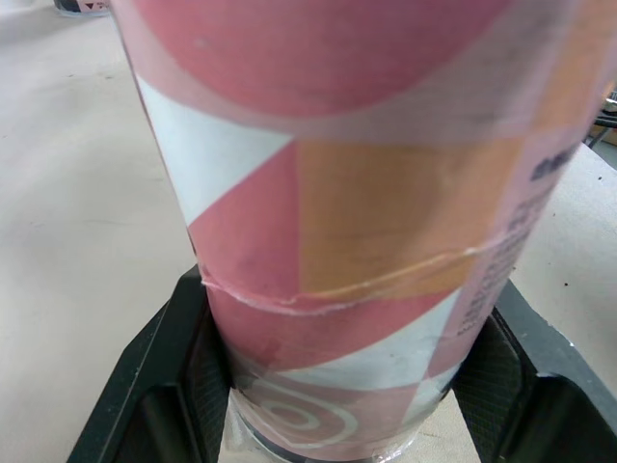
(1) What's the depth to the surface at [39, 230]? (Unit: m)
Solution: 0.142 m
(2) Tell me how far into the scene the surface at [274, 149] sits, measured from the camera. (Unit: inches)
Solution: 1.6 in
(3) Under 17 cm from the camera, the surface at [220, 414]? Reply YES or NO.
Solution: YES
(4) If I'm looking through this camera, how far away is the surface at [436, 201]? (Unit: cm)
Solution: 4.4 cm
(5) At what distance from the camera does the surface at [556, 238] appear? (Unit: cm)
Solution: 14.3 cm
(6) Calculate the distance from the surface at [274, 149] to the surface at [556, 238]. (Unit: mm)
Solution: 142 mm
